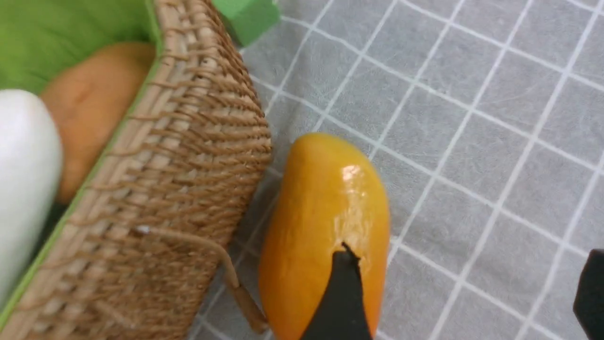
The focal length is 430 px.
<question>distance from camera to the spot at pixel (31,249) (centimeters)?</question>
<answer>17.5 cm</answer>
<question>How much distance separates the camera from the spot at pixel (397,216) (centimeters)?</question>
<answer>24.7 cm</answer>
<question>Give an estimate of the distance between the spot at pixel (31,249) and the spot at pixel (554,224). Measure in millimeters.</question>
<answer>257 mm</answer>
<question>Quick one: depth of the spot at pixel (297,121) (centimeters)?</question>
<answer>27.2 cm</answer>
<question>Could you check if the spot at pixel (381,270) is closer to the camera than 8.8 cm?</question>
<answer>no</answer>
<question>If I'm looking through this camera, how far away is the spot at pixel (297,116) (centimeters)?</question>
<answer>27.4 cm</answer>
